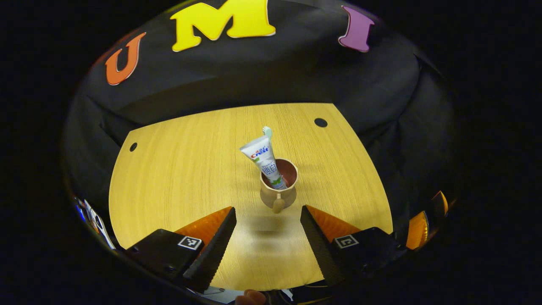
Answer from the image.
Can you tell how far point (x=176, y=85) is from the camera?
10.6 inches
Would you say point (x=352, y=215) is behind point (x=357, y=189), depth-wise, from the camera's view?
no
How much further from the camera does point (x=170, y=153) appear to be than point (x=300, y=232)?
3.7 inches
Looking at this photo, what's the depth of point (x=176, y=226)?
8.1 inches
Can you tell if point (x=192, y=184) is more than 20 inches away from the camera?
no
what is distance between point (x=192, y=184) and point (x=170, y=153)
5.9 inches
